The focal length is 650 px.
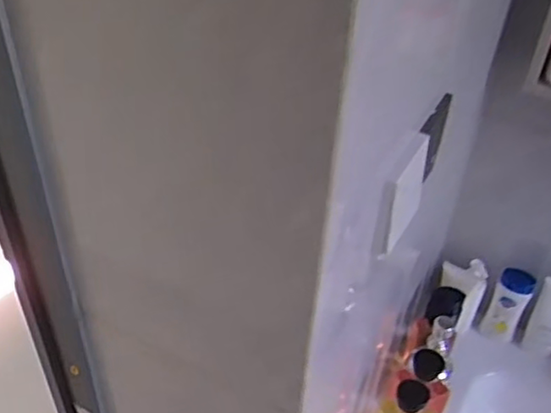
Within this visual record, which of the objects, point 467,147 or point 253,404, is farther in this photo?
point 467,147

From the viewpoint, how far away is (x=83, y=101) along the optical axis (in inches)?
20.98

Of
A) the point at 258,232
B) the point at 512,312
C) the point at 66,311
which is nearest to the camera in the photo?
the point at 258,232

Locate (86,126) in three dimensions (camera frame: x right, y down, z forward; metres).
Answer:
(-0.158, -0.066, 0.548)

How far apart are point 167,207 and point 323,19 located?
0.25 metres

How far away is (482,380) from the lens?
127.5 cm

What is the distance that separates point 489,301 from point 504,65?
0.50 meters

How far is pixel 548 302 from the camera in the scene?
1.22 meters

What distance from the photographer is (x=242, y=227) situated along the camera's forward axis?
521 mm

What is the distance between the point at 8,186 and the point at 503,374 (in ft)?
3.39

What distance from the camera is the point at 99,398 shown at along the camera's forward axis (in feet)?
2.64

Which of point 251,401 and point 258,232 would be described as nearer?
point 258,232

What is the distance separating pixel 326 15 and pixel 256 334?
0.32m

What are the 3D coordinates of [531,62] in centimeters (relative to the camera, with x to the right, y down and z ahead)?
(34.9, -19.4, 93.8)

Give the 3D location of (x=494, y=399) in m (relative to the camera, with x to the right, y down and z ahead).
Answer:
(0.429, 0.379, 1.263)

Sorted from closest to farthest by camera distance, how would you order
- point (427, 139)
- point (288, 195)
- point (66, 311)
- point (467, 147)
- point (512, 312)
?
point (288, 195)
point (427, 139)
point (66, 311)
point (467, 147)
point (512, 312)

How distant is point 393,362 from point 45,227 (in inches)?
30.87

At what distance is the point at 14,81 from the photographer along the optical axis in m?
0.52

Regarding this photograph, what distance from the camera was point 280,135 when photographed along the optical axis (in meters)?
0.44

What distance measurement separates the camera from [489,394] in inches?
49.76

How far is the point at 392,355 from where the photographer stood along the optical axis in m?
1.18

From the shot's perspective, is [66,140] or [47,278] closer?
[66,140]

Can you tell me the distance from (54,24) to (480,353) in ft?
3.51
